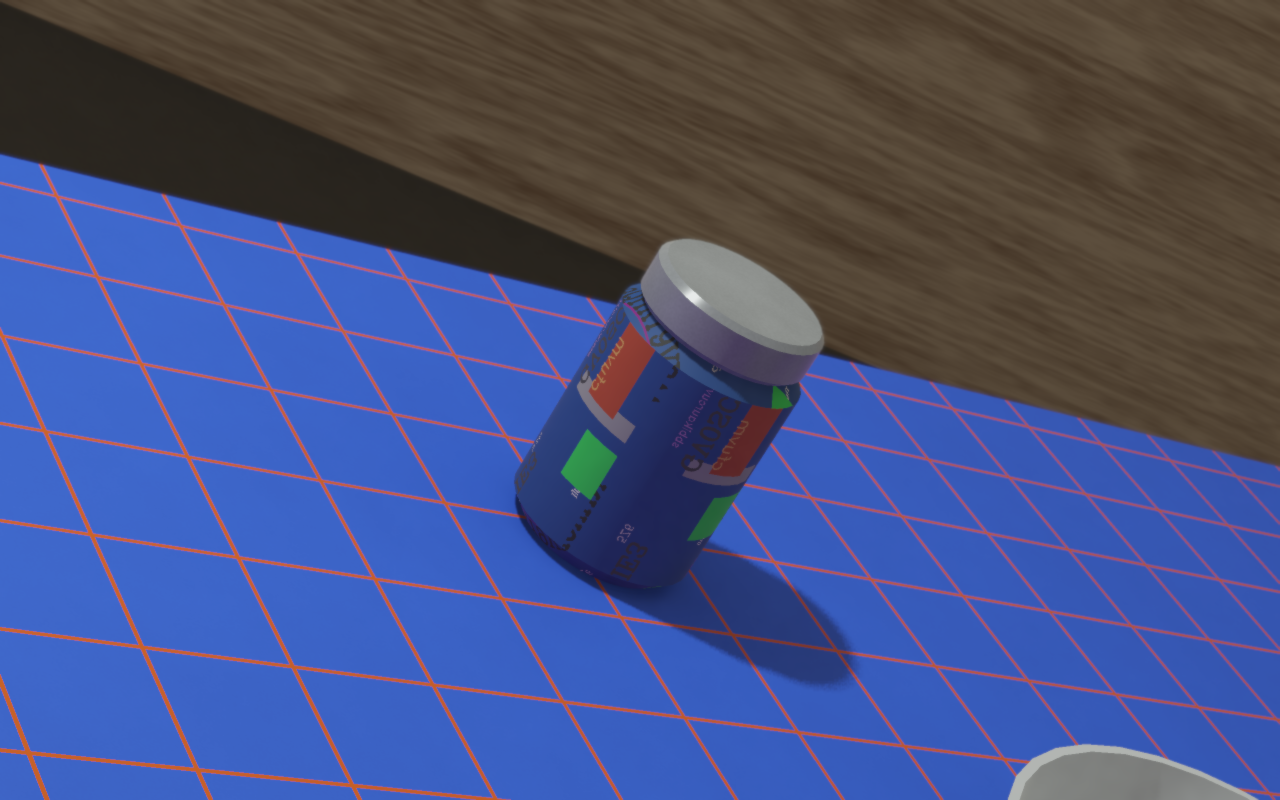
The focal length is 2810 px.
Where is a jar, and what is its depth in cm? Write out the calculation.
Location: (668, 415)
Endpoints: (577, 568), (759, 266)
Size in pixels = sqrt((759 - 577)^2 + (568 - 266)^2) = 353 px
Actual size ≈ 10.7 cm
Distance from the camera = focal length * actual size / size in pixels = 2810 * 10.7 / 353 = 85.2 cm
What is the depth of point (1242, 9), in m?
3.658
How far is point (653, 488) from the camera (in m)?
0.830
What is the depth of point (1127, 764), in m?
0.812
